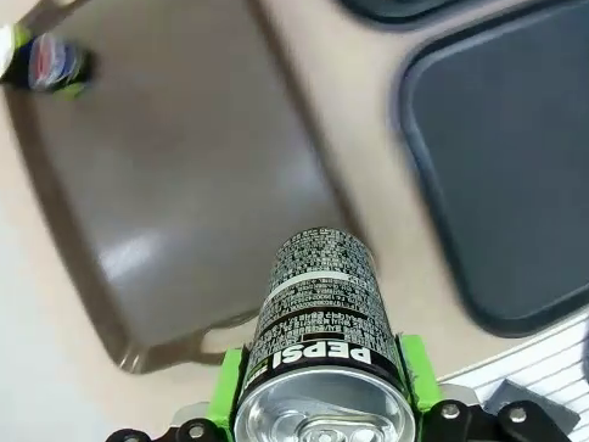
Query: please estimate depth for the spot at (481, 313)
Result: Roughly 13.9 in.
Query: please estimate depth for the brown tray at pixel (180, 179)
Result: Roughly 15.1 in.
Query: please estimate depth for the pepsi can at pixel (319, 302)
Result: Roughly 5.1 in.
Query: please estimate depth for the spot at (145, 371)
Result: Roughly 16.1 in.
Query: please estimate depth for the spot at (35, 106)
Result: Roughly 15.8 in.
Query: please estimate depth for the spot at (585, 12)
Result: Roughly 11.5 in.
